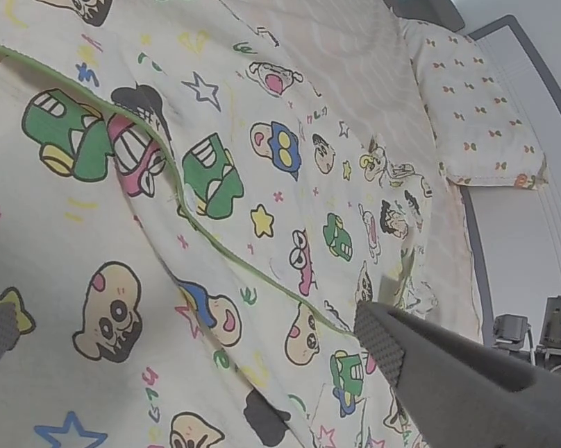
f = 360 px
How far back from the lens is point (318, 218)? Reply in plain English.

31.5 cm or so.

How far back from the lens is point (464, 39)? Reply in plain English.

122.9 cm or so.

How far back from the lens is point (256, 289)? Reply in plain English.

23.4 cm or so.

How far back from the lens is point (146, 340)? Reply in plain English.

16.1 cm or so.

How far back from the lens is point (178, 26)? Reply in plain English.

18.1 cm or so.

